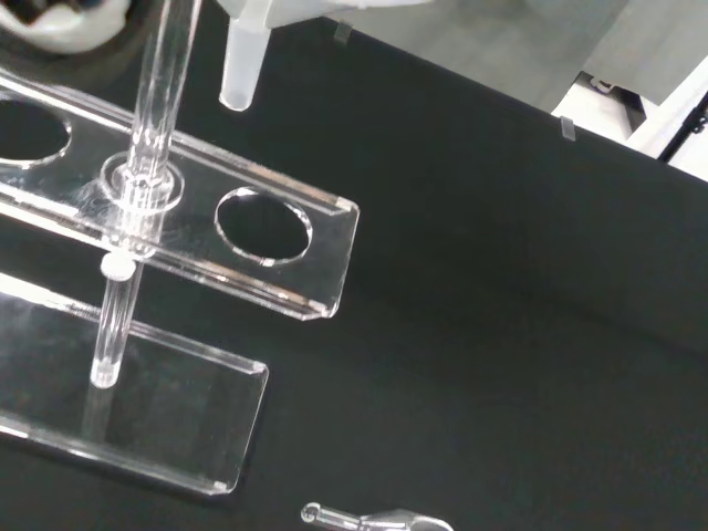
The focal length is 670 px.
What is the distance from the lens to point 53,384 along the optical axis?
1.375 feet

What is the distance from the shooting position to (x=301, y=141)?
652mm

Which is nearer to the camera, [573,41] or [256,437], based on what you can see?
[256,437]

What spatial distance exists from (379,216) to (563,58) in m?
0.503

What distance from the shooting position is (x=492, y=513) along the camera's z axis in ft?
1.572

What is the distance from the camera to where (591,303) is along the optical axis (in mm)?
665

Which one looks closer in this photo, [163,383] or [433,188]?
[163,383]

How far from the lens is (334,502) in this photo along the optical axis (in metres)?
0.440

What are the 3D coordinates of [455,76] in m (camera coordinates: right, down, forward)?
(0.121, -0.235, 0.838)

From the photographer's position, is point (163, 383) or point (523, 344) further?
point (523, 344)

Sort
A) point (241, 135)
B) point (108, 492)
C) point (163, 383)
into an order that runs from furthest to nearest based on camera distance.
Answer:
point (241, 135) → point (163, 383) → point (108, 492)

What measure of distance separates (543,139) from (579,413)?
379mm

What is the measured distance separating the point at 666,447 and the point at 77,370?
475 millimetres

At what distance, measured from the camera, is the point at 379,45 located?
81.5 cm

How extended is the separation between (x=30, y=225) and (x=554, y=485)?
1.406 ft

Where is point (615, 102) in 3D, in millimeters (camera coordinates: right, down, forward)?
(834, -532, 2202)

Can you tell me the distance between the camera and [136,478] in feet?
1.321

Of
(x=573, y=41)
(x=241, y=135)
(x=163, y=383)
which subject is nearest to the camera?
(x=163, y=383)

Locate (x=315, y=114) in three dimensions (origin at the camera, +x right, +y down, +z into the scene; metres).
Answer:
(-0.042, -0.155, 0.687)

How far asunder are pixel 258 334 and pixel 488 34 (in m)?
0.630

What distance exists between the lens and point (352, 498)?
1.465 feet

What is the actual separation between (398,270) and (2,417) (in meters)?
0.324

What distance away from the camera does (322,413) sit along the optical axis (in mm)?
477
